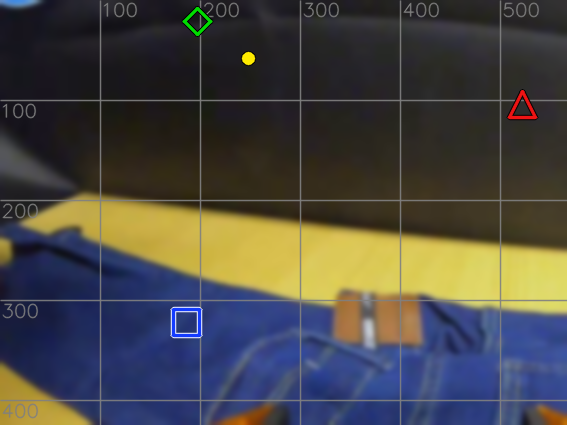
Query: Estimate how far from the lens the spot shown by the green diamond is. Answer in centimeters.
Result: Seen from the camera, the spot shown by the green diamond lies at a depth of 39.4 centimeters.
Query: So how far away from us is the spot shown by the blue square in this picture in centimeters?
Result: Along the camera's viewing axis, the spot shown by the blue square is 34.8 centimeters out.
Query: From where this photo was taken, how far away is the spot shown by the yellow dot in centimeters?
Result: The camera sees the spot shown by the yellow dot at a depth of 40.0 centimeters.
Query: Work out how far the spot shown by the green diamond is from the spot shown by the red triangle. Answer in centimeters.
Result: A straight line from the spot shown by the green diamond to the spot shown by the red triangle would be 30.5 centimeters long.
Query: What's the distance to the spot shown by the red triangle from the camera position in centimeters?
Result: The z-distance from the camera to the spot shown by the red triangle is 32.0 centimeters.
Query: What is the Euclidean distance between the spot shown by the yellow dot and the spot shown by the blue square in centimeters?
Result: Between the spot shown by the yellow dot and the spot shown by the blue square, the distance is 26.5 centimeters.
